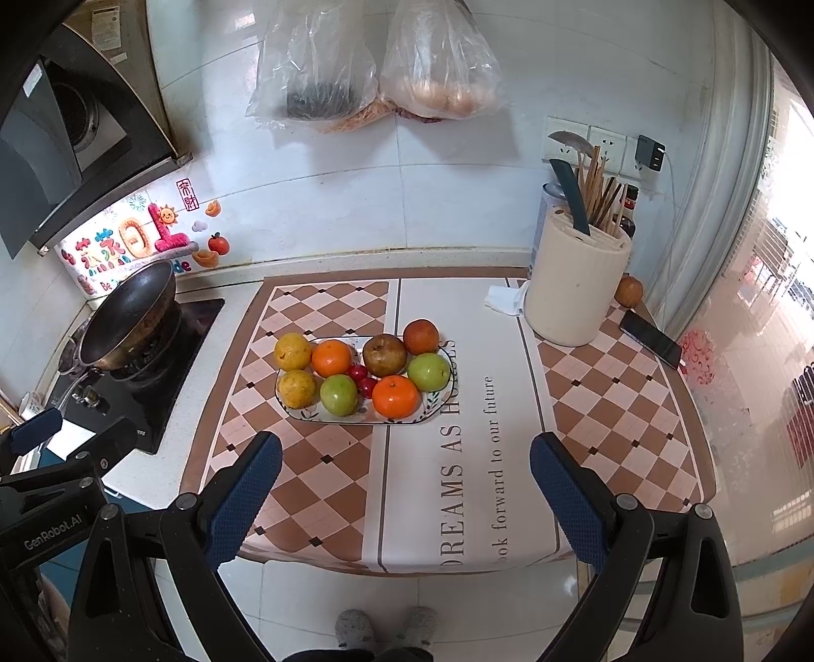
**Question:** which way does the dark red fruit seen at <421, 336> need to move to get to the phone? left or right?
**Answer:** right

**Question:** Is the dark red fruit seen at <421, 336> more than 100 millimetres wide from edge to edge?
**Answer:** nope

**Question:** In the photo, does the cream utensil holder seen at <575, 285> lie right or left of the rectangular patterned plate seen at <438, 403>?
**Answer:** right

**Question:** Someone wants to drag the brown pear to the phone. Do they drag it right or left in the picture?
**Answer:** right

